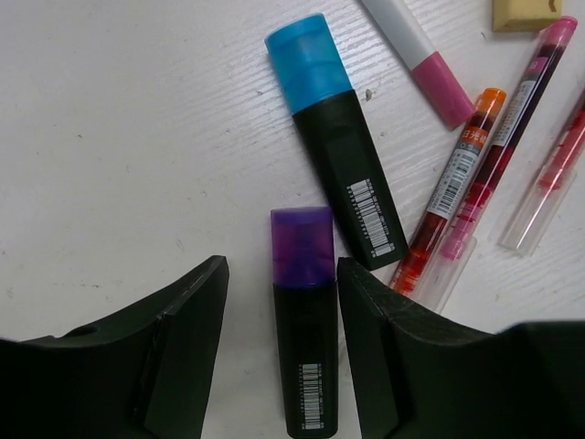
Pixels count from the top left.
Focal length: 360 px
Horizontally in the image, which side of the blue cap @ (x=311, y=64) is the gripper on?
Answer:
left
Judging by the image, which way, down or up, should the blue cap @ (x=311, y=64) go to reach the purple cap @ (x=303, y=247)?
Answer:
down
